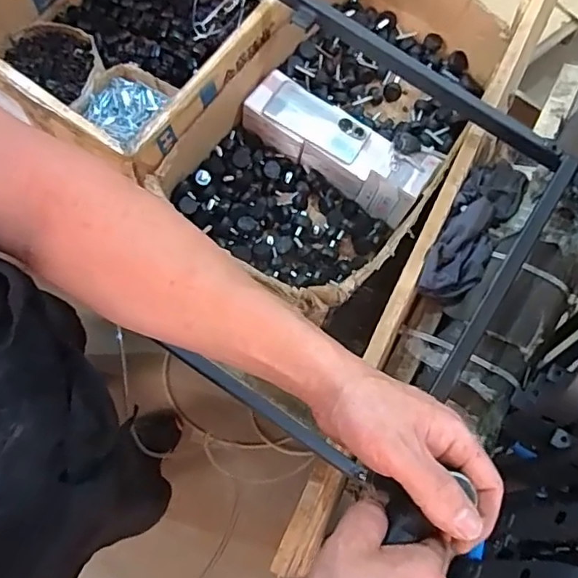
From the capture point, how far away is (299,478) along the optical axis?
138.2 cm

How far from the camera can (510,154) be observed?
802 millimetres

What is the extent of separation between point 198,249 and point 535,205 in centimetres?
52.3

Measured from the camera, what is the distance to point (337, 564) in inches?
12.83

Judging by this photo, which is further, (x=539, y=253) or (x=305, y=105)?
(x=305, y=105)

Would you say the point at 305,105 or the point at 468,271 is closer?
the point at 468,271

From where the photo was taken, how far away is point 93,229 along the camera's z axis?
37.2cm

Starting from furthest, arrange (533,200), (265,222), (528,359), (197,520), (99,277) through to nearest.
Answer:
(197,520) > (265,222) > (533,200) > (528,359) > (99,277)

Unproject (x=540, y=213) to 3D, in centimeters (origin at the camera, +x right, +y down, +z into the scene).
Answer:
(32.9, -9.8, 72.4)

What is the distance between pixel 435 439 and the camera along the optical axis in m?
0.375

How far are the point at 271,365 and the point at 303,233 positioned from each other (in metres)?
0.473

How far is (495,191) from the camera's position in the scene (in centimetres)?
74.6

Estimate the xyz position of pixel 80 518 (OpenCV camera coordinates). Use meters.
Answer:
(-0.200, 0.220, 0.526)

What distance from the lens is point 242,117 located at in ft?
2.913

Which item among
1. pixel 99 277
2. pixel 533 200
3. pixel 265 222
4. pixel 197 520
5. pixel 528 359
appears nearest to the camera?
pixel 99 277

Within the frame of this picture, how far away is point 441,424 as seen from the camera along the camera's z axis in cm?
37.7

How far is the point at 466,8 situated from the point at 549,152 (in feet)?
1.123

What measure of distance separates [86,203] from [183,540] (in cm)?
118.4

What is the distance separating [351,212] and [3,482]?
0.657 m

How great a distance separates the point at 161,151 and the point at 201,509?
3.134 ft

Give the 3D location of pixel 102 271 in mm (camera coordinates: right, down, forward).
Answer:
(-129, -12, 380)

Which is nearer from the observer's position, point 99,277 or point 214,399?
point 99,277

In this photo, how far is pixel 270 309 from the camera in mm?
391
